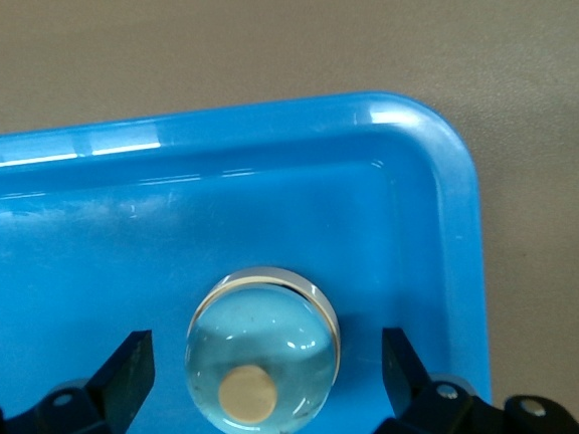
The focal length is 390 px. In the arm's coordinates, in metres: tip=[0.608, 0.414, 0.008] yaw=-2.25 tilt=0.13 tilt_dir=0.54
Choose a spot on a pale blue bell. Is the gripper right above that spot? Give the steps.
Pale blue bell: pixel (262, 352)
Spot straight below the gripper: (267, 336)
Error right in the image ≈ 0.004 m
Error up in the image ≈ 0.007 m (measured parallel to the ground, though from here the point appears below the landing spot)
Image right, in the arm's axes = (cos(yaw), sin(yaw)) = (cos(-2.25), sin(-2.25)) = (-0.628, -0.778)
Image up, in the arm's axes = (-sin(yaw), cos(yaw)) = (0.778, -0.628)
Move = error right × image right + error up × image up = 0.004 × (-0.628, -0.778) + 0.007 × (0.778, -0.628) = (0.003, -0.008) m
New position = tip + move = (0.608, 0.414) + (0.003, -0.008) = (0.611, 0.406) m
Distance to move = √(0.003² + (-0.008)²) = 0.009 m
Lined up (within 0.02 m)? 0.009 < 0.02, so yes
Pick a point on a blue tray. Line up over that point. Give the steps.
Blue tray: pixel (270, 123)
Spot straight below the gripper: (267, 336)
Error right in the image ≈ 0.007 m
Error up in the image ≈ 0.087 m
Image right, in the arm's axes = (cos(yaw), sin(yaw)) = (cos(-2.25), sin(-2.25)) = (-0.628, -0.778)
Image up, in the arm's axes = (-sin(yaw), cos(yaw)) = (0.778, -0.628)
Move = error right × image right + error up × image up = 0.007 × (-0.628, -0.778) + 0.087 × (0.778, -0.628) = (0.063, -0.060) m
New position = tip + move = (0.608, 0.414) + (0.063, -0.060) = (0.671, 0.354) m
Distance to move = √(0.063² + (-0.060)²) = 0.087 m
Already lined up (within 0.02 m)? 0.087 ≥ 0.02, so no
